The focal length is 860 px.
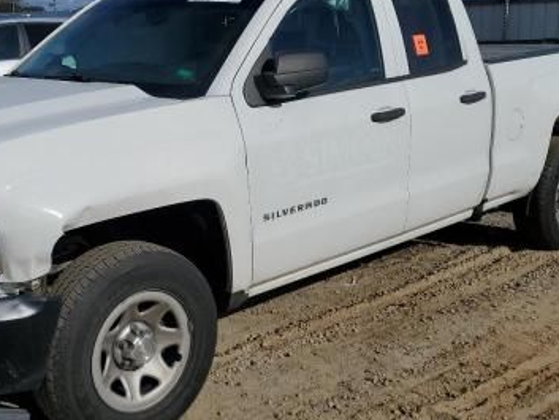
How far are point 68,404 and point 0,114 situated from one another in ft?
3.96

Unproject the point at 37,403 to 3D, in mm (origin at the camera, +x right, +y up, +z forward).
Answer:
(-920, -734, 3217)

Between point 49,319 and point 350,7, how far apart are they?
7.98ft

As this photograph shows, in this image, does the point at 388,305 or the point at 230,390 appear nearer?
the point at 230,390

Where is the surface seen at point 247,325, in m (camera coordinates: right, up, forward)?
(-0.18, -0.65, 4.84)

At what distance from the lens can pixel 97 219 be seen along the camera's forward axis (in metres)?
3.20

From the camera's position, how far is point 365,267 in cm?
587

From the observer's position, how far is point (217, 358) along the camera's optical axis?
4.38 meters

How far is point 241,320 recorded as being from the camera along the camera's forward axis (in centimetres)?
491

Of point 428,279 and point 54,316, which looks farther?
point 428,279

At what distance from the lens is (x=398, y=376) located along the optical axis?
4.24 metres

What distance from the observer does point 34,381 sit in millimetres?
3032

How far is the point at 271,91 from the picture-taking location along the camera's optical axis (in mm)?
3830

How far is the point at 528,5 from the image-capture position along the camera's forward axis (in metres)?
21.9

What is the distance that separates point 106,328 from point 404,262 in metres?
3.12

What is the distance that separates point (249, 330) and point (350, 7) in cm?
183

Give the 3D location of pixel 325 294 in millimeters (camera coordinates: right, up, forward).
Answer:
(278, -515, 5338)

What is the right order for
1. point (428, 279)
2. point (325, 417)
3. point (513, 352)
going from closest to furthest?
1. point (325, 417)
2. point (513, 352)
3. point (428, 279)

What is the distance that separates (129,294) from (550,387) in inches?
81.7

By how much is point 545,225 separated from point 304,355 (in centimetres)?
240

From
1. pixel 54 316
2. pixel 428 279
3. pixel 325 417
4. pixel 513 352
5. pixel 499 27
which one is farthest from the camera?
pixel 499 27

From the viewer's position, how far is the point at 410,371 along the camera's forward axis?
169 inches

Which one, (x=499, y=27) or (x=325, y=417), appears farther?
(x=499, y=27)
